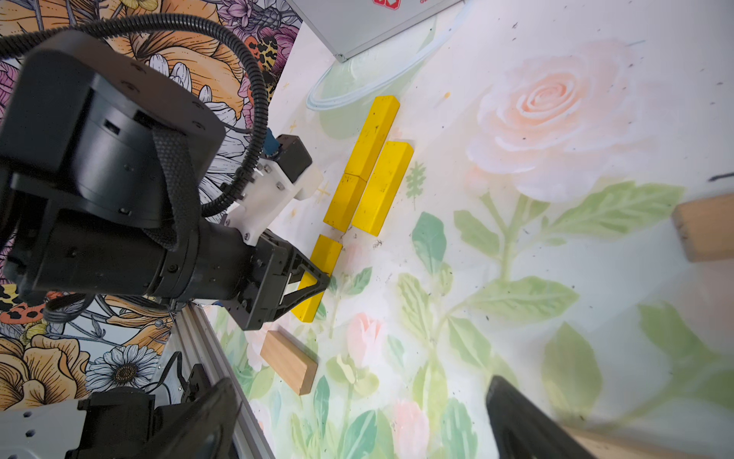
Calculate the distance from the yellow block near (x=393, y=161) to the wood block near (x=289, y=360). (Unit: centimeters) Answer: 22.8cm
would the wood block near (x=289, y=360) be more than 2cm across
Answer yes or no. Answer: yes
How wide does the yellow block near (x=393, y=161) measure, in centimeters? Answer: 3.1cm
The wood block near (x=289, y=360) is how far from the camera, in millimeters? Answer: 283mm
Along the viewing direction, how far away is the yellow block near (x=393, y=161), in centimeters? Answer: 25.7cm
